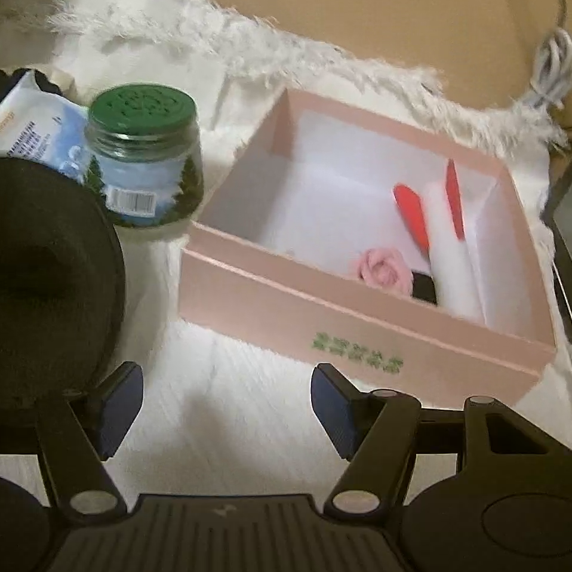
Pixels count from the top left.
In terms of distance to the camera, which is greater: the green-lidded jar at [141, 153] or the wipes packet at [39, 126]?
wipes packet
Quick one: is the green-lidded jar at [141, 153] under 1.2 in wide?
Nope.
What depth would a depth sensor at the camera report for the pink box at [304, 201] (inches)? Number only.
13.4
